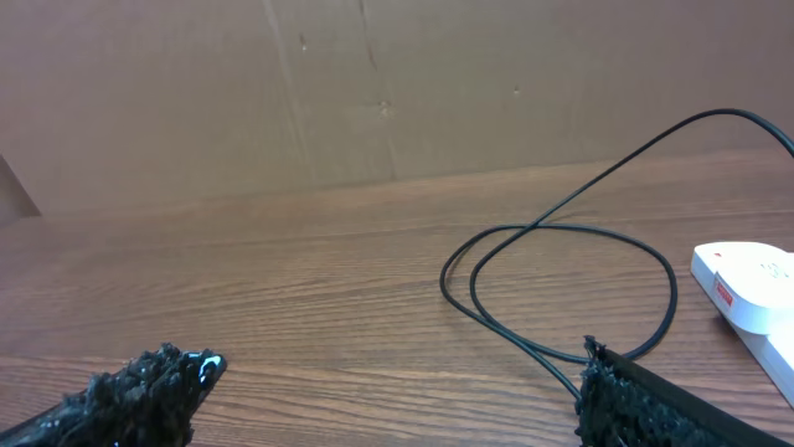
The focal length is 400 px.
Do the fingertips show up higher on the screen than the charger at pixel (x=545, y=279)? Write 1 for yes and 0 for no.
0.
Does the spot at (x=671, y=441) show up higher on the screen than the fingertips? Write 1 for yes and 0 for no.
0.
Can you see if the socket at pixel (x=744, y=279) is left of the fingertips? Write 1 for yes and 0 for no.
0
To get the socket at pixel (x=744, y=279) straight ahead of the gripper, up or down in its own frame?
It's down in the gripper's frame.
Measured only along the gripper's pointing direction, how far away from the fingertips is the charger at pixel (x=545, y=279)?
25.1cm more.
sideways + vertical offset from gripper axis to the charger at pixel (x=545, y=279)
You'd move 14.1cm right and 13.6cm down.
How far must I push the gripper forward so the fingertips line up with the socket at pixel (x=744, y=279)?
Roughly 15.2cm.
